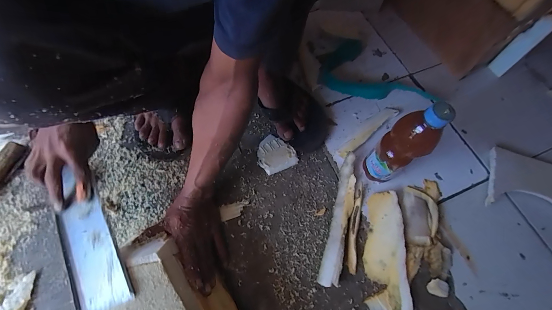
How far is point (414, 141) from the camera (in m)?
0.417
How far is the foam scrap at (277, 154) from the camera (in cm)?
57.6
